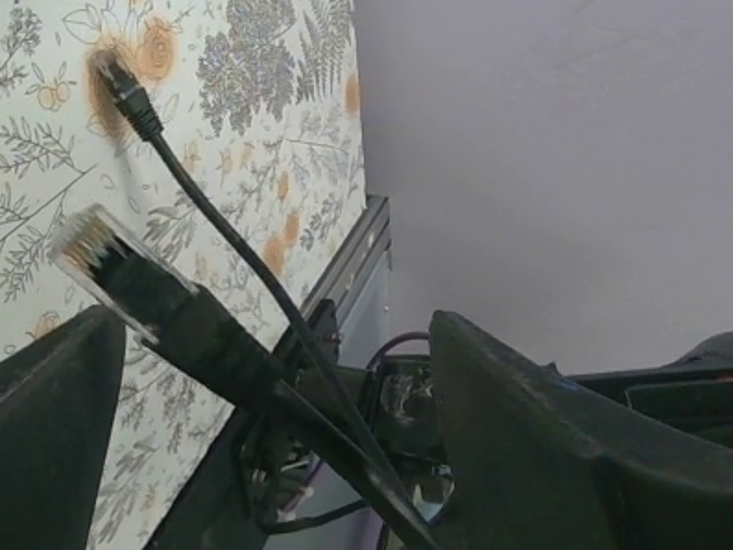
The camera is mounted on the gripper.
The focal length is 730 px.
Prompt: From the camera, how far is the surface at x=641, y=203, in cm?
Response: 72

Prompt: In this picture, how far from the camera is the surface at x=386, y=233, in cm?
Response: 81

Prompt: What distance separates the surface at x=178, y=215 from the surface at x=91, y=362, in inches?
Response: 11

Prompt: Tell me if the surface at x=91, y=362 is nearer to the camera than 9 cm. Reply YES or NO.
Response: NO

